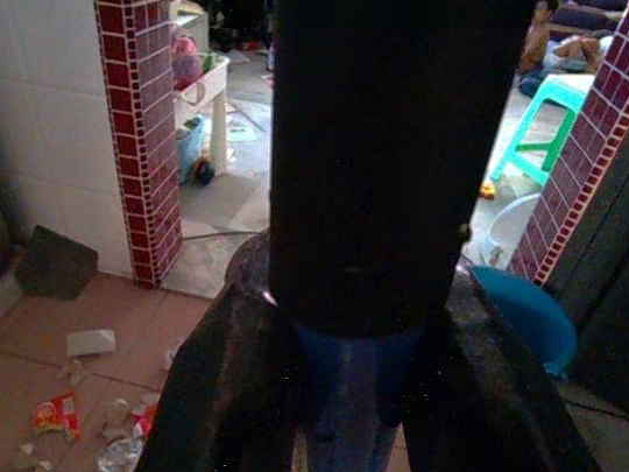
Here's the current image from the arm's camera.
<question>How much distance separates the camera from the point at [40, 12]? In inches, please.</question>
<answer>33.5</answer>
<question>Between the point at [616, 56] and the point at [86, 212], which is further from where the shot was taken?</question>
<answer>point at [86, 212]</answer>
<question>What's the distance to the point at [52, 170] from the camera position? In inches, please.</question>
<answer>41.2</answer>
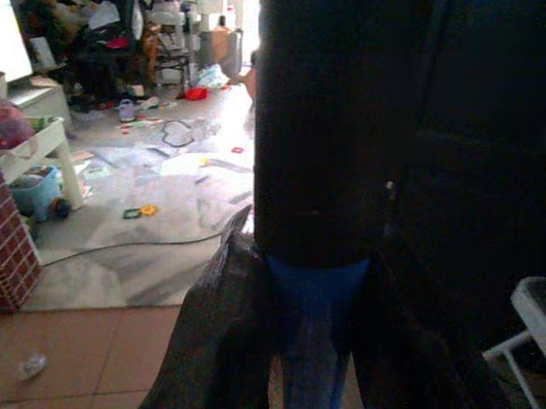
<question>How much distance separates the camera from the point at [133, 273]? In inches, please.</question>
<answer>46.9</answer>
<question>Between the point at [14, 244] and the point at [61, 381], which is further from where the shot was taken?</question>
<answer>point at [14, 244]</answer>
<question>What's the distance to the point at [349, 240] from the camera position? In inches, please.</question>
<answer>2.5</answer>
